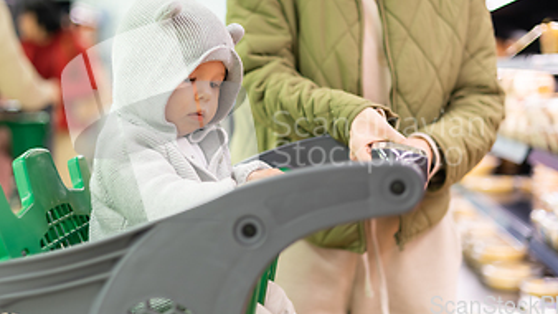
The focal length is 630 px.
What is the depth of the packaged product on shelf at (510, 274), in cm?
294.6
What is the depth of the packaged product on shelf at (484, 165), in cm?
358.2
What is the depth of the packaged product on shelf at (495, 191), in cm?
338.3
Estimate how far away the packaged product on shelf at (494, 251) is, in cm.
318.7
